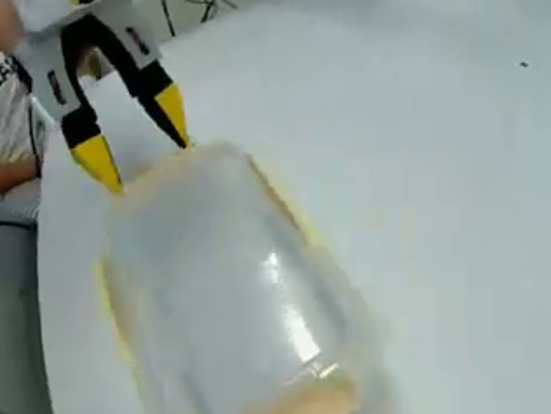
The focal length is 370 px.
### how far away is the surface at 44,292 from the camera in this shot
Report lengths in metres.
About 0.305 metres.

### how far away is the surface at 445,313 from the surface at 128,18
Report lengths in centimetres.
They're about 29.1 centimetres apart.

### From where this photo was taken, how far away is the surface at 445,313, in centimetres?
20.2 centimetres from the camera.

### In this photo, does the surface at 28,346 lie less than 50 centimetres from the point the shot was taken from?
yes

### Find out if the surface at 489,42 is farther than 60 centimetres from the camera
no

